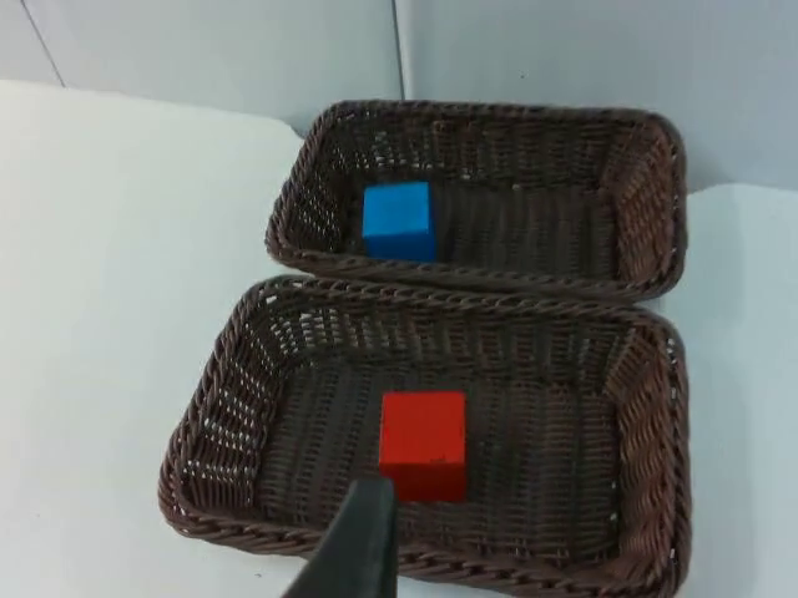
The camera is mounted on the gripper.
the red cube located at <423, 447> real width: 4.9 cm.
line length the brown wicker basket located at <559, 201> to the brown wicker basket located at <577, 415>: 20.6 cm.
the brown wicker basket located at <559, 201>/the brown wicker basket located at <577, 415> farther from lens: The brown wicker basket located at <559, 201>.
